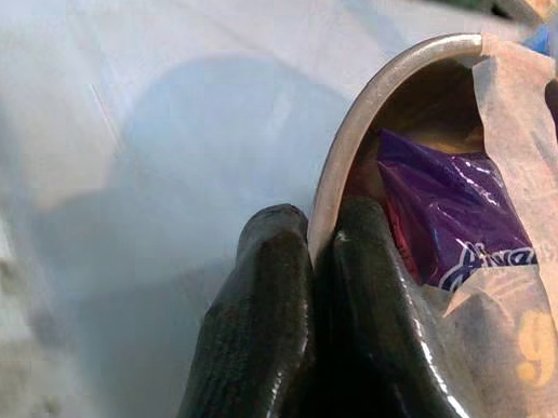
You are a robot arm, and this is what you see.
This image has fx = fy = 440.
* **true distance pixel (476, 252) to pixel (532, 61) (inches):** 2.8
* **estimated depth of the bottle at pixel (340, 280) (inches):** Not in view
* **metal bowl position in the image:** (360, 124)
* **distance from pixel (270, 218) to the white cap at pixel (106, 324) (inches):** Not in the image
